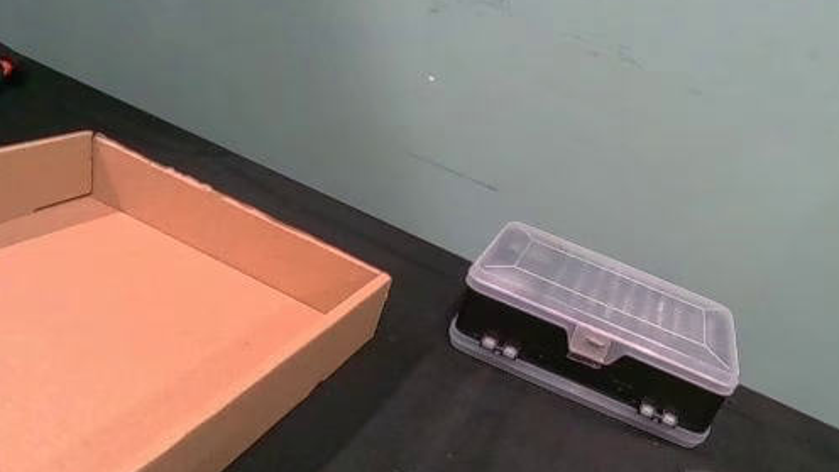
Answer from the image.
Q1. How long is the box at <560, 315> physically?
A1. 15.1 cm

